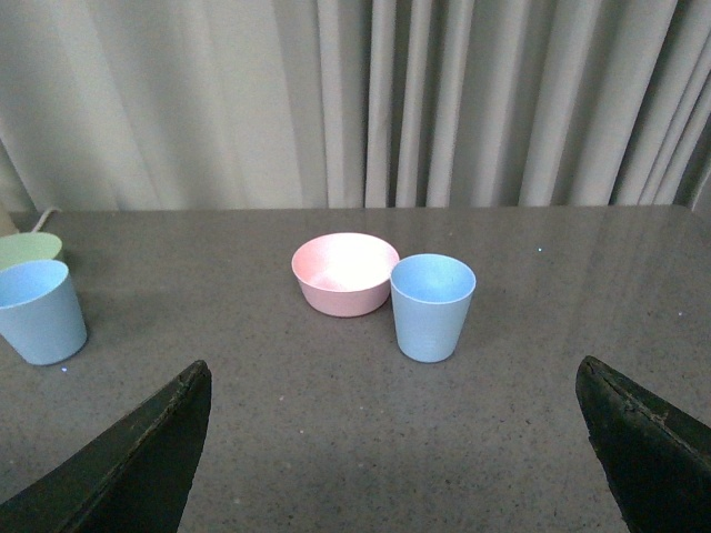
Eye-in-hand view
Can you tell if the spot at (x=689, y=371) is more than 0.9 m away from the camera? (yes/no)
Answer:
No
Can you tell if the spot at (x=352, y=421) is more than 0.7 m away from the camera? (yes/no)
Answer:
No
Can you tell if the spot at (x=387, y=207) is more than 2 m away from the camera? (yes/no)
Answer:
No
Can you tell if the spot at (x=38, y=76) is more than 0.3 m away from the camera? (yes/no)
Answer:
Yes
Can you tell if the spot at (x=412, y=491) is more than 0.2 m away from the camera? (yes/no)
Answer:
Yes
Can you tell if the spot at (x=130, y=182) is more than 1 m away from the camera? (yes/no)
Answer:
No
